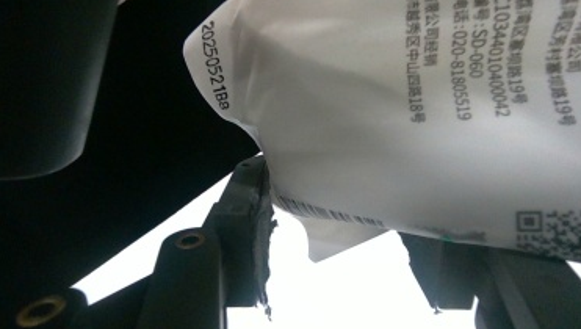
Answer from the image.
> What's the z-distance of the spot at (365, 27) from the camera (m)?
Depth: 0.066 meters.
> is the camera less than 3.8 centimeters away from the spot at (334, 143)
no
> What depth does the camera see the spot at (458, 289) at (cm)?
The depth is 7.3 centimeters.
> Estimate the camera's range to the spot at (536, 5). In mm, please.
54 millimeters, roughly.
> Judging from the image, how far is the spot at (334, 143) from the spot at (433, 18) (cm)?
Looks like 3.0 centimeters.
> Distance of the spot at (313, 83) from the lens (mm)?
It's roughly 71 millimeters from the lens.
